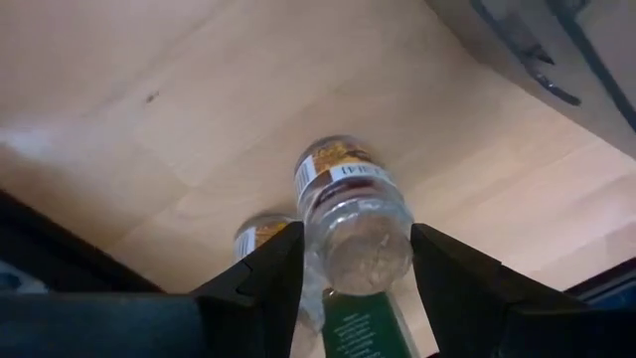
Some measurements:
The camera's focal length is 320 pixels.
The jar near (356,217) is roughly 3.3 cm across.
The jar near (356,217) sits 9.9 cm from the camera.
